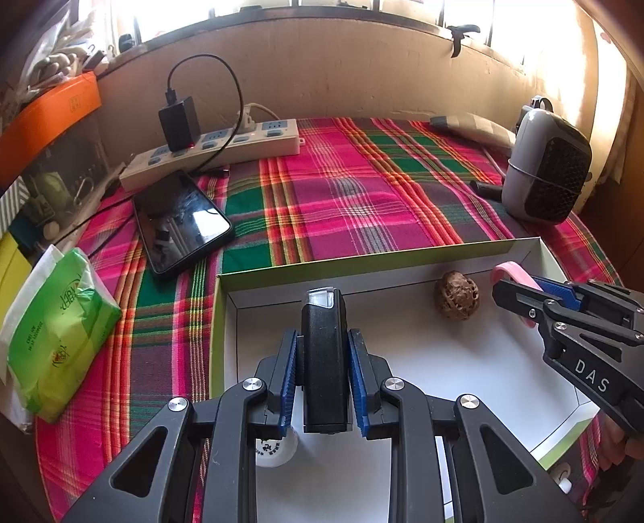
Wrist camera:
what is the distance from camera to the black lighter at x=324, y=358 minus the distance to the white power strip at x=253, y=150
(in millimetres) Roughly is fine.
-161 millimetres

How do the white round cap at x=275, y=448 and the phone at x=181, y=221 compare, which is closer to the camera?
the white round cap

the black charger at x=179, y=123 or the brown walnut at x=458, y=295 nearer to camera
the brown walnut

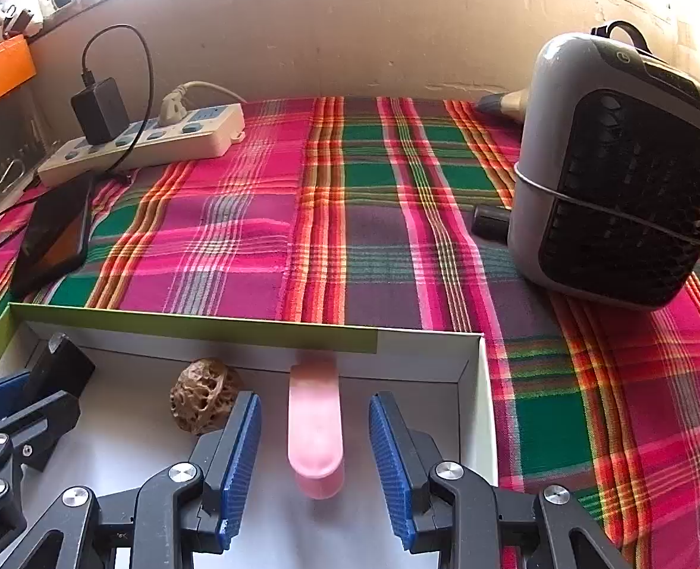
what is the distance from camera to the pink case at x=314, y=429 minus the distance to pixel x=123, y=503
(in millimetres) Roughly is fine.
50 millimetres

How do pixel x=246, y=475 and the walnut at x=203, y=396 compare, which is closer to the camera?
pixel x=246, y=475

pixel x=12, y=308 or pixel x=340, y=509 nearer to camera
pixel x=340, y=509

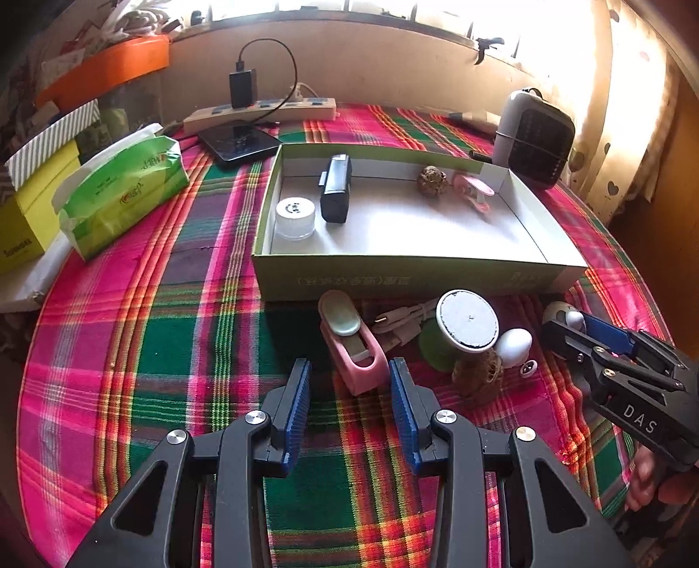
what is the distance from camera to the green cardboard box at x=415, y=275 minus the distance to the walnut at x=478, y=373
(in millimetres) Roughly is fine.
29 millimetres

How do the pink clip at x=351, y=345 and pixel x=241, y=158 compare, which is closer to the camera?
the pink clip at x=351, y=345

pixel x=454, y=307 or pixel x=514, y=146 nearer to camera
pixel x=454, y=307

